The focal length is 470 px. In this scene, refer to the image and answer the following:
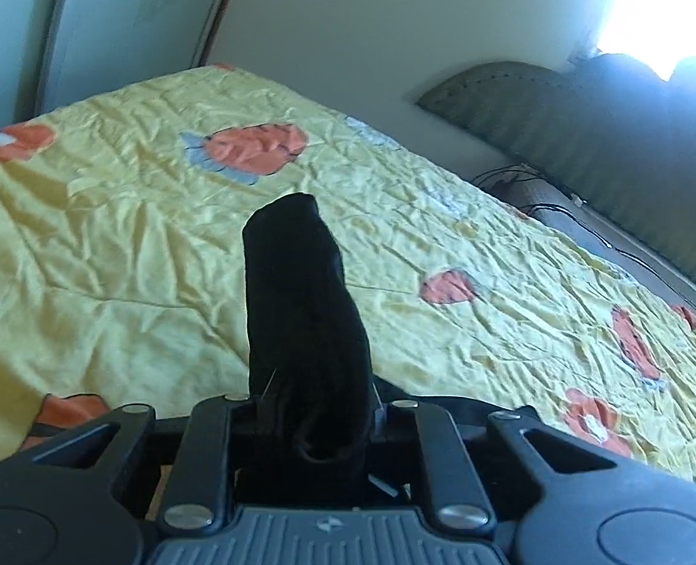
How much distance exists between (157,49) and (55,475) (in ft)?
4.51

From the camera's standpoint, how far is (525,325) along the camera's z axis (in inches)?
19.13

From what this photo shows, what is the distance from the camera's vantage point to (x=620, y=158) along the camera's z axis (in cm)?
139.9

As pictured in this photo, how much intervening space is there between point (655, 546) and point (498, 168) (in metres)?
1.56

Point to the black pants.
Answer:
(307,315)

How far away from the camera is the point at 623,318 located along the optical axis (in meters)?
0.68

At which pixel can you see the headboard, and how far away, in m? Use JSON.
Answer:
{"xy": [647, 145], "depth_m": 1.355}

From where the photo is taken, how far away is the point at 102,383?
0.21 meters

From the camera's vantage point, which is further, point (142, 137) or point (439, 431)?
point (142, 137)

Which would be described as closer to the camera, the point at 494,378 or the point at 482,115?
the point at 494,378

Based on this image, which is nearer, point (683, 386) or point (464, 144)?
point (683, 386)

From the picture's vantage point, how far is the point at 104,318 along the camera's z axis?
0.788ft

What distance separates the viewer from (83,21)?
75.2cm

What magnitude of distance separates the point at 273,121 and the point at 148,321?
0.43 m

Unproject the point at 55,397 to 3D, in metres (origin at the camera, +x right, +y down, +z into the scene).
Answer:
(-0.138, 0.056, 0.186)

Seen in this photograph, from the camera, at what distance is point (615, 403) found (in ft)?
1.45

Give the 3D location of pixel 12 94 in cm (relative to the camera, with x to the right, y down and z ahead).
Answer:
(-65.3, -36.8, 68.7)

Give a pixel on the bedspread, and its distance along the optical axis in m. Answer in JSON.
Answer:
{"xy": [51, 253], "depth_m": 0.252}

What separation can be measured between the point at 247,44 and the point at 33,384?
5.083 feet

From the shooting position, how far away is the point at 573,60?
1.32m
